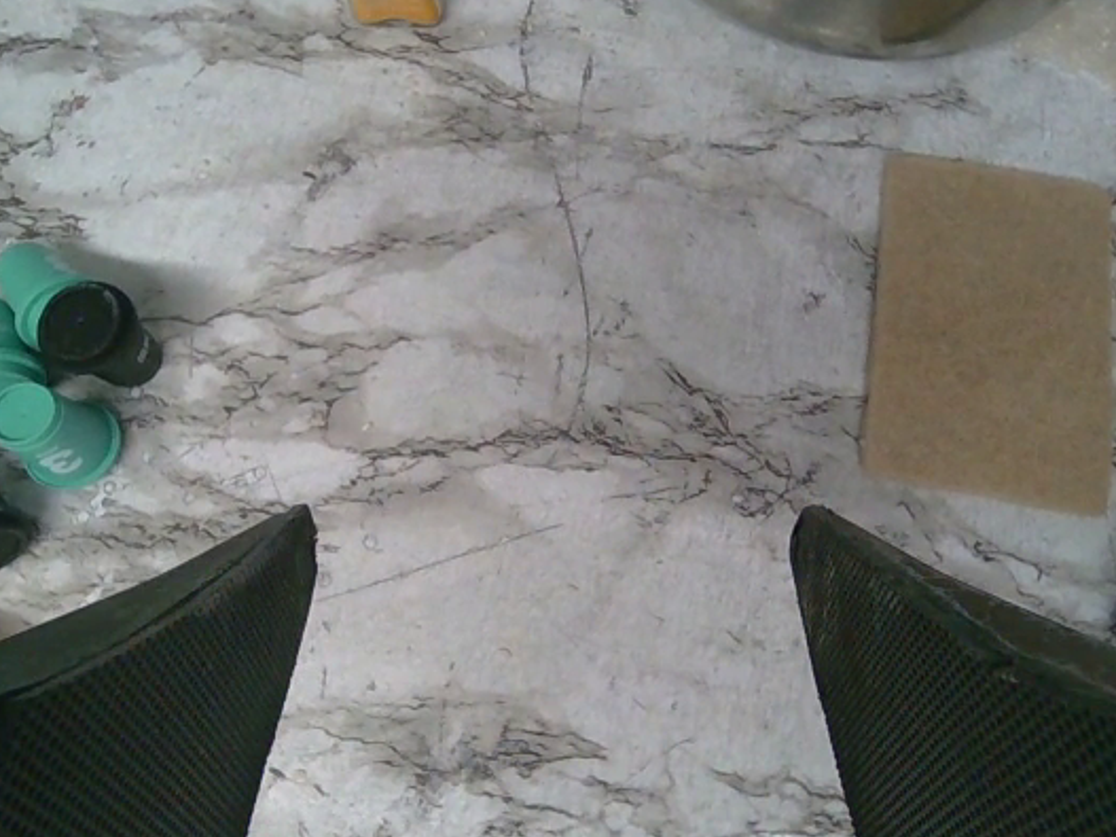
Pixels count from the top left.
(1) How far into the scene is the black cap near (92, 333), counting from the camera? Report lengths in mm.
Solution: 302 millimetres or so.
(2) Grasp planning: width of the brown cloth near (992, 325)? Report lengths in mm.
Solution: Just about 100 millimetres.
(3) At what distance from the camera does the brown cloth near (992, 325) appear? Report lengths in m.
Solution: 0.345 metres from the camera.
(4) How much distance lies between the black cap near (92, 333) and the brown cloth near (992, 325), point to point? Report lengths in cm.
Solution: Somewhere around 35.4 centimetres.
